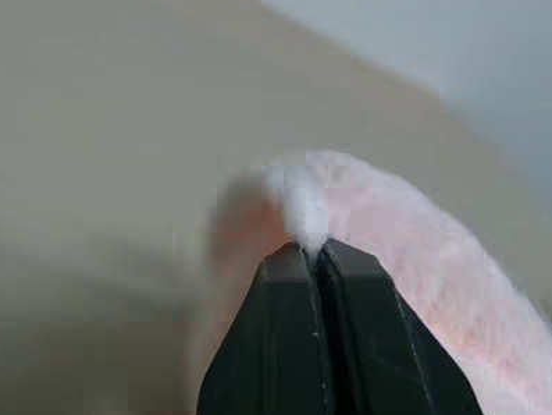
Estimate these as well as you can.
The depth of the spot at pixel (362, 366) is 64 millimeters.
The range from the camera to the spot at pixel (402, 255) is 125 millimeters.
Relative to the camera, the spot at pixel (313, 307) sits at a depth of 72 millimeters.
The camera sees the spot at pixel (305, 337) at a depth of 67 millimeters.
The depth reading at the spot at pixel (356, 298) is 73 millimeters.
